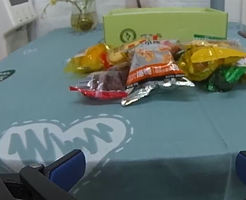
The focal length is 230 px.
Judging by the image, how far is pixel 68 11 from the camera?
977 mm

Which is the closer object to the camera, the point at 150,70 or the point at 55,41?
the point at 150,70

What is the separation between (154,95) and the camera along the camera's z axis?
32.7 cm

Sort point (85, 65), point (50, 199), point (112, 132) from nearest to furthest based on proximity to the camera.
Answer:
point (50, 199)
point (112, 132)
point (85, 65)

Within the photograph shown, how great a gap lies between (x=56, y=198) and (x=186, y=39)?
0.48 meters

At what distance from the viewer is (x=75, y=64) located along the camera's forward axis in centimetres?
40.4

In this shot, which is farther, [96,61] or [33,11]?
[33,11]

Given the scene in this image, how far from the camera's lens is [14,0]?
0.80 m

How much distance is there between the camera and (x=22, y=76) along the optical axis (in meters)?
0.45

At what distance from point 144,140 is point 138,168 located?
0.03 metres

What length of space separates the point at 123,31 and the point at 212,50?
0.787 feet

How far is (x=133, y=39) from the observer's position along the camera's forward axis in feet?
1.64

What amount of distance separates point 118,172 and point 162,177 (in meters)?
0.04

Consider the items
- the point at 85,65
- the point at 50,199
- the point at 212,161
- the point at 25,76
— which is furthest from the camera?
the point at 25,76

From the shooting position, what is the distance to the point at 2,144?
0.24 metres

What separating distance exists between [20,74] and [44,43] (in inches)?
11.73

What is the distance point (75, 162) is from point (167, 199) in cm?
13.2

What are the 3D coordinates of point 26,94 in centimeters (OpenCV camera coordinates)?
(-16.3, -1.0, 36.9)

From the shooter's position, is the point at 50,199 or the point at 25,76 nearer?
the point at 50,199

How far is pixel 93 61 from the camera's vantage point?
0.41 m

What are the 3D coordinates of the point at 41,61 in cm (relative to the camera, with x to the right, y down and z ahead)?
(-20.0, -9.2, 53.7)

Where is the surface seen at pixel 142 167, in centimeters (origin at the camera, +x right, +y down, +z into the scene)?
(1.7, 6.3, 21.0)

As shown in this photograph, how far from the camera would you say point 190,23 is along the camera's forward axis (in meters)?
0.47
